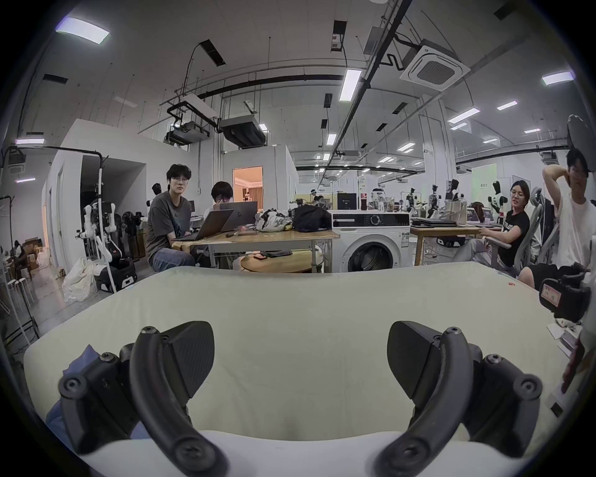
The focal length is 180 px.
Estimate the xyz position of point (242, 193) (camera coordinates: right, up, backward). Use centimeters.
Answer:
(-207.7, 168.8, -622.7)

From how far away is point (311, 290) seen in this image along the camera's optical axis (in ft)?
2.247

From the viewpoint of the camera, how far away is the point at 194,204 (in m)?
5.086

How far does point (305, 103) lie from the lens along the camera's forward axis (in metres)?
5.624

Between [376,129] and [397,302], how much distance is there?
30.422ft

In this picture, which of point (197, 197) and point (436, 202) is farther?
point (197, 197)

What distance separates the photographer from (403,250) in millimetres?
1130

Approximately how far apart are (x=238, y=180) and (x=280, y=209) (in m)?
1.954

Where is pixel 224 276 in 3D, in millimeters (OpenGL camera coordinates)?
(-382, -192, -852)

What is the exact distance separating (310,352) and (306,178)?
813.3cm

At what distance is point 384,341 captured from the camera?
0.355 m

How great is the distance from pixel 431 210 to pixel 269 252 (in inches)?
191.04

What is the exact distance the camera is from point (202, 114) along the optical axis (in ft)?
11.225

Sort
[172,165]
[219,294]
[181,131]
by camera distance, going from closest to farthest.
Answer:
[219,294], [172,165], [181,131]

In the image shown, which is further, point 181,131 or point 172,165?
point 181,131

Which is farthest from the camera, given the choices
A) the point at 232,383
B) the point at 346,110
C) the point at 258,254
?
the point at 346,110

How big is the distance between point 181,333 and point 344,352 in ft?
1.251

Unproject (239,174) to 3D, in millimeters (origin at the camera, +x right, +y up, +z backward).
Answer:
(-2149, 2367, -5942)

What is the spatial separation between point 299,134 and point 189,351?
8.931 metres

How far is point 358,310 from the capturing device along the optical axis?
1.691 feet

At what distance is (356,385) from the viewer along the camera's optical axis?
24.5cm

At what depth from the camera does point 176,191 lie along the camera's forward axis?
1177 millimetres

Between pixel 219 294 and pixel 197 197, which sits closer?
pixel 219 294
